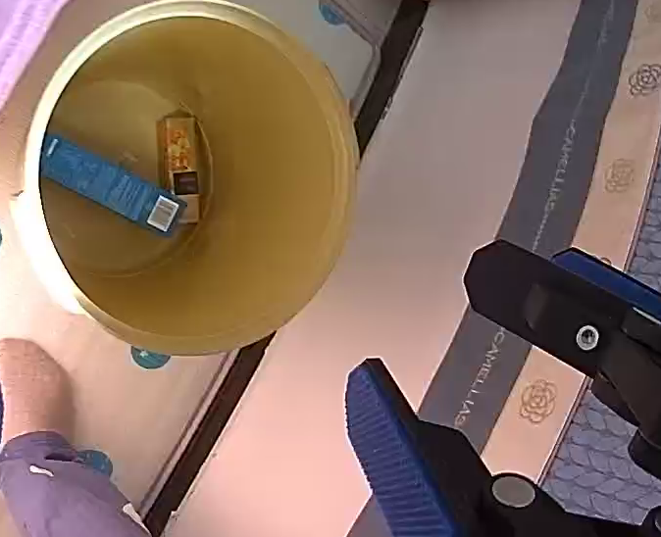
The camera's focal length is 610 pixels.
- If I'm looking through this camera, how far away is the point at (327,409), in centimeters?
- Depth: 62.4 cm.
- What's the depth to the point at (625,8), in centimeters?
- 52.9 cm or so.
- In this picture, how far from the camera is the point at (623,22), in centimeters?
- 52.5 cm.
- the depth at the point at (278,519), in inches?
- The depth is 23.0 in.
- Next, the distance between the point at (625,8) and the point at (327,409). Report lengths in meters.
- Best guess: 0.518 m.
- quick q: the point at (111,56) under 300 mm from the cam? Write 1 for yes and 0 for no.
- 0
